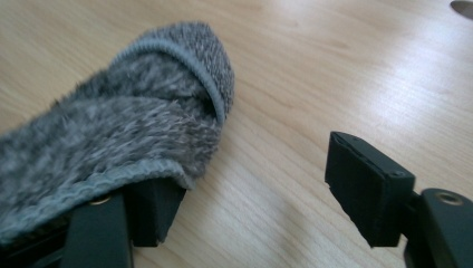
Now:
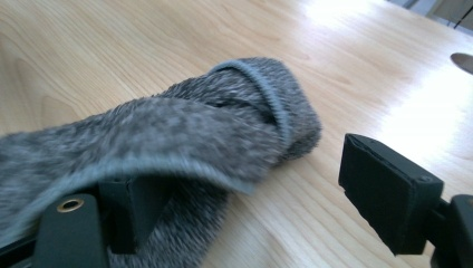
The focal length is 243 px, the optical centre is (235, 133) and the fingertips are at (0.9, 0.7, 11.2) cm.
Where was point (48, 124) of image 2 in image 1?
out of view
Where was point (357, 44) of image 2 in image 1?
[349, 3]
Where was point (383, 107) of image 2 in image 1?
[387, 70]
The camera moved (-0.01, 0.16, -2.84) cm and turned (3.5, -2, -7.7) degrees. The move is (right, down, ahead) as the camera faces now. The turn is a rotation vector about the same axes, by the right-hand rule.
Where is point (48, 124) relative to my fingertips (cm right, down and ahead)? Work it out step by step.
Same point in image 1: out of view, so can't triangulate
Depth ~ 17.3 cm
Right of the camera ~ -13.5 cm
Down from the camera ~ -0.7 cm
From the fingertips = (right, down, depth) - fingertips = (-13.5, -0.7, 17.3) - (0.9, 0.7, 11.2) = (-14.4, -1.4, 6.1) cm
Between the fingers? no
